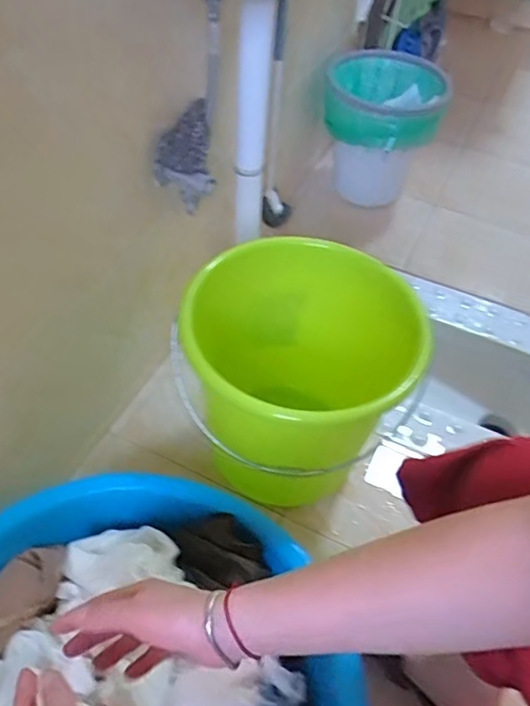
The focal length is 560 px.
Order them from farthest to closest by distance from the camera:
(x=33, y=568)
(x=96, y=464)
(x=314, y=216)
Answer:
(x=314, y=216) > (x=96, y=464) > (x=33, y=568)

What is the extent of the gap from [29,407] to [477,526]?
0.61 meters

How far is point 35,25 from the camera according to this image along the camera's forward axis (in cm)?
52.6

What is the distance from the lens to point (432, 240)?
1.32m

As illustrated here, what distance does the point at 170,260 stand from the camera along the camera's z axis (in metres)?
0.89

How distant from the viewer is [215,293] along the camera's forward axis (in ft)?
2.81

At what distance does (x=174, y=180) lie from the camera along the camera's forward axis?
0.78 m

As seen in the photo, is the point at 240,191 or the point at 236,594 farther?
the point at 240,191

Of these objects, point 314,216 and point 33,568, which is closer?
point 33,568

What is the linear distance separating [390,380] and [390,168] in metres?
0.53

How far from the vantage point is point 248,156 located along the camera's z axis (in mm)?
939

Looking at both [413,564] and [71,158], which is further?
[71,158]

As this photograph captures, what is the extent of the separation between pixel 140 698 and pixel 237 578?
0.532ft

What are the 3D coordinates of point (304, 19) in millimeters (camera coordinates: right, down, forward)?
(72, -600, 1014)

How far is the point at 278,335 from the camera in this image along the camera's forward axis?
90.1cm

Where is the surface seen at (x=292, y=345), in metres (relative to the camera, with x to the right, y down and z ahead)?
(0.044, -0.012, 0.912)

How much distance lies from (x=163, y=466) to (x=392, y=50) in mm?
1003

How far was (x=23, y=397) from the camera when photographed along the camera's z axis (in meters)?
0.73

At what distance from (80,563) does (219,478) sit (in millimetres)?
286

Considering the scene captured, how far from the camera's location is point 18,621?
0.62 metres

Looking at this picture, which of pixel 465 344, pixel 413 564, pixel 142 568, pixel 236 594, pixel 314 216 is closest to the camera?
pixel 413 564

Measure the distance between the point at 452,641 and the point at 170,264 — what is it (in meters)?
0.69

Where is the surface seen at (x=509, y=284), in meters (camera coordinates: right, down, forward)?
(0.577, -0.161, 1.330)
